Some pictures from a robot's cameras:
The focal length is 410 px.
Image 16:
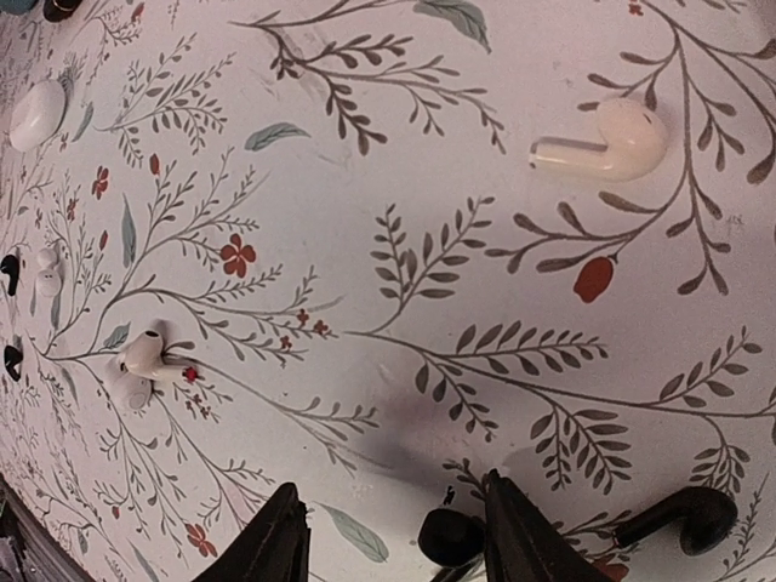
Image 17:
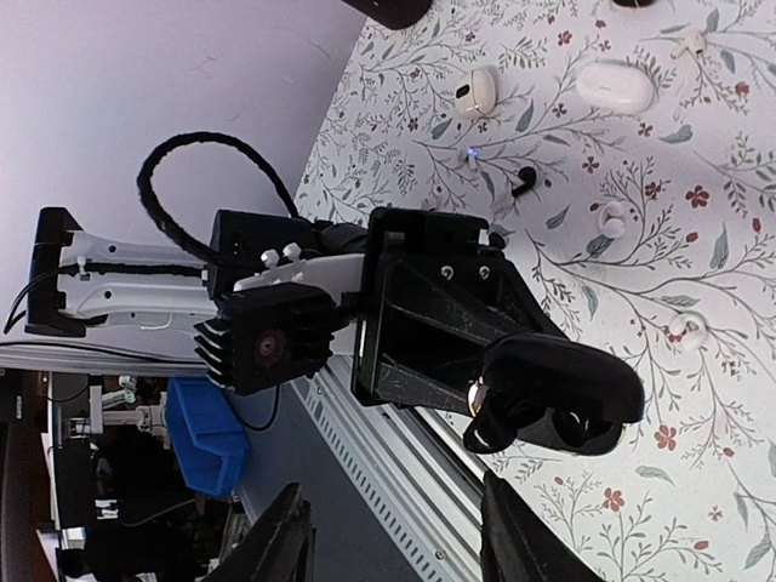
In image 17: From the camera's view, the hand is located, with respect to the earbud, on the left.
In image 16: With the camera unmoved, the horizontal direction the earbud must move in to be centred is left.
